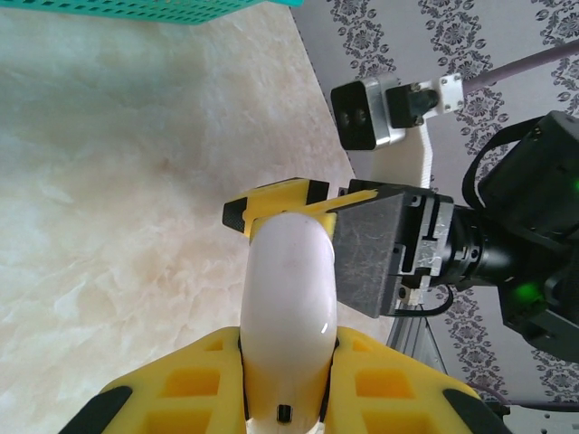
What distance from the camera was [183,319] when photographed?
25.8cm

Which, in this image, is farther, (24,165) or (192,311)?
(192,311)

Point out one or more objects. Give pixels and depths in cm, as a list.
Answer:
- case [289, 288]: 7.1 cm

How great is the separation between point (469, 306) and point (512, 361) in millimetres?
137

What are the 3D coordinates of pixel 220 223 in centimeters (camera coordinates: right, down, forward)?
(-5.6, 0.3, 31.5)

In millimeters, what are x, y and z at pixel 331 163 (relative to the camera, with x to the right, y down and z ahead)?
(74, -87, 546)

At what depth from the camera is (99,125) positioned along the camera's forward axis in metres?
0.242

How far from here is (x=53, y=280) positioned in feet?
0.643

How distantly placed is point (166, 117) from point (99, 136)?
6.8cm

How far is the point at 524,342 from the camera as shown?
0.661 metres

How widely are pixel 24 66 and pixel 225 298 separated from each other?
20.9 centimetres

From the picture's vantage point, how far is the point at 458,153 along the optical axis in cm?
60.2

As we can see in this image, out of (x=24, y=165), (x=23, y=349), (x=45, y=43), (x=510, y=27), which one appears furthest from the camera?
(x=510, y=27)

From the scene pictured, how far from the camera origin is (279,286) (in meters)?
0.072

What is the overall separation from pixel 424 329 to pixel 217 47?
0.636 metres

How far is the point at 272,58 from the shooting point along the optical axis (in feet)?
1.550

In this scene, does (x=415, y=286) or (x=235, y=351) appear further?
(x=415, y=286)

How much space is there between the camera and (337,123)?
0.229 m
